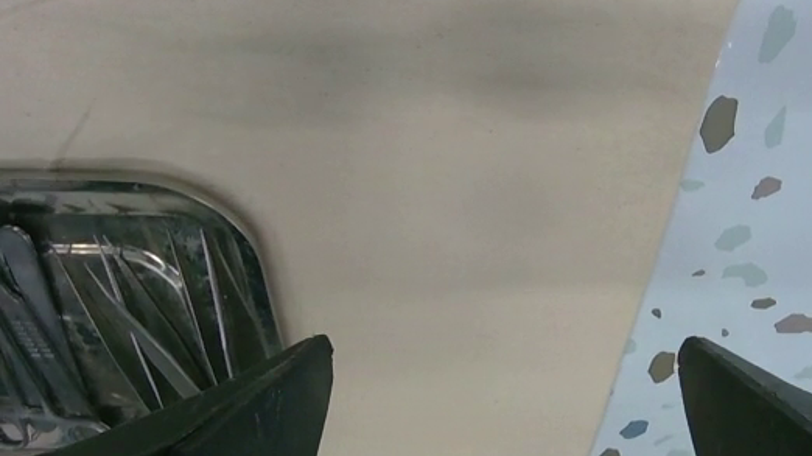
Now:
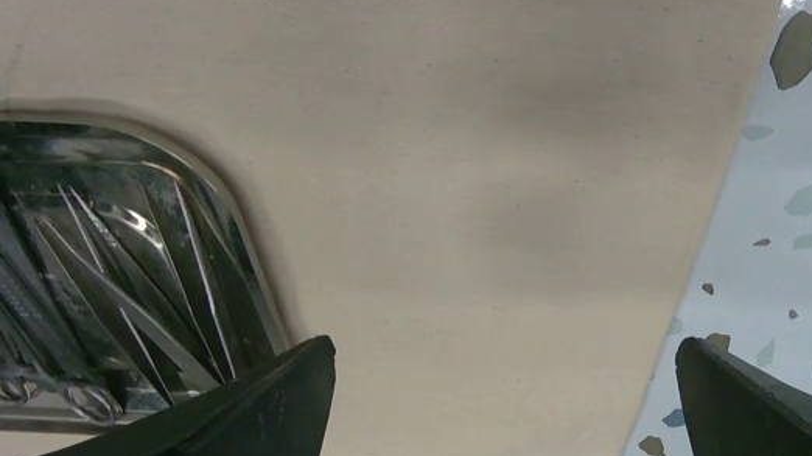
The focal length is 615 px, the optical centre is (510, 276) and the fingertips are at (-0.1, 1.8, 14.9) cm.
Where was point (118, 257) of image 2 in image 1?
[137, 298]
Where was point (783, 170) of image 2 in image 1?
[713, 214]
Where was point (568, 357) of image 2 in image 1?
[540, 375]
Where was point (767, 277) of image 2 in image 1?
[704, 302]
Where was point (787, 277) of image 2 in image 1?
[719, 302]
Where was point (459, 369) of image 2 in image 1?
[443, 388]
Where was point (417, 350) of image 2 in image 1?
[407, 372]
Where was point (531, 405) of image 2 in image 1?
[505, 422]
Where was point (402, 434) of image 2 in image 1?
out of view
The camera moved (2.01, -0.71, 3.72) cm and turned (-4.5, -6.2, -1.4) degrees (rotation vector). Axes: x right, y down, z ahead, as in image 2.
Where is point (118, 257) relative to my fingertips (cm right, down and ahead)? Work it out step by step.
Same point in image 1: (137, 298)
Lens distortion: small
With the camera's turn undone = (137, 298) rotated by (4.5, 6.2, 1.4) degrees = (223, 242)
Disparity in x = 223 - 118 = 105 px
Pixels from centre = 223 - 510 = -287 px
Depth = (focal length * move right - pixels from centre * move ahead) / disparity = (615 * 2.01 - (-287) * 3.72) / 105 = (1236.15 - (-1067.64)) / 105 = 2303.79 / 105 = 21.9 cm
Right of the camera: about -14.1 cm
Down from the camera: about -0.7 cm
From the fingertips = (right, down, depth) - fingertips = (-14.1, -0.7, 21.9) - (-0.1, 1.8, 14.9) = (-14.0, -2.5, 7.0) cm
If I closed now, would that point be between the fingertips? no
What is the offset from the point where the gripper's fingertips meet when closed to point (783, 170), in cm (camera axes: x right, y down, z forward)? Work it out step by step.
Same point in image 1: (713, 214)
Lens distortion: small, but the point shifts too little to triangulate reliably
Estimated depth: about 18.3 cm
Right of the camera = (x - centre x) * depth / focal length = (783 - 510) * 18.3 / 615 = 8.1 cm
Down from the camera = (y - centre y) * depth / focal length = (170 - 276) * 18.3 / 615 = -3.2 cm
From the fingertips = (right, down, depth) - fingertips = (8.1, -3.2, 18.3) - (-0.1, 1.8, 14.9) = (8.2, -5.0, 3.4) cm
If I closed now, would that point be between the fingertips? no
